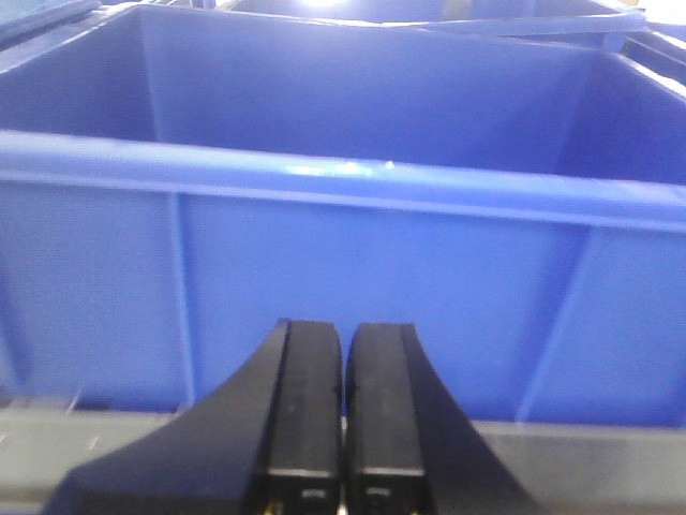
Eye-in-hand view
Prompt: With the surface at [193, 468] as zero, what's the depth of the surface at [373, 264], in centimetres? Roughly is fine.
Response: 19 centimeters

Prompt: Camera-to-surface at [69, 406] range, in centimetres? Roughly is fine.
Response: 29 centimeters

Prompt: Estimate how far from the lens the surface at [92, 75] is. Measure in centimetres. Roughly is fine.
Response: 41 centimeters

